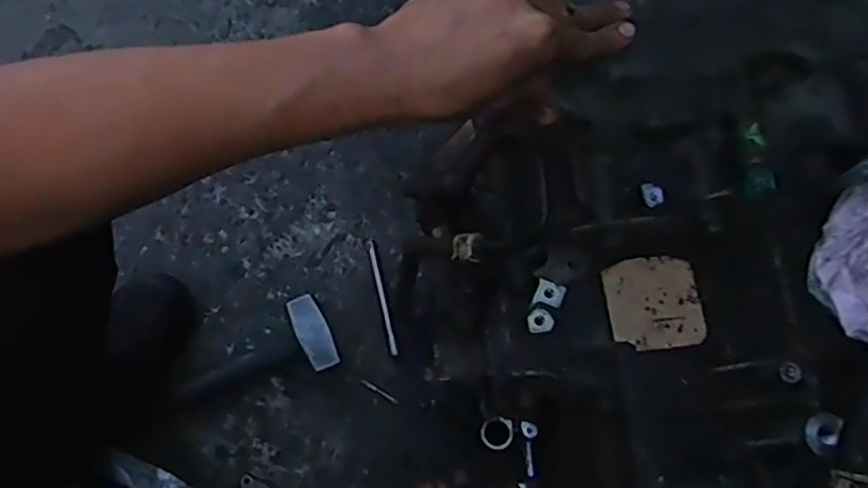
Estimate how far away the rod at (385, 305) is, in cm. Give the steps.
Edges: (371, 239), (396, 359)
Real size ≈ 15.0 cm
Size in pixels = √((396 − 371)² + (359 − 239)²) = 123 px
Focal length ≈ 660 px
Distance = focal length × real size ÷ size in pixels = 660 × 15.0 ÷ 123 = 80.5 cm
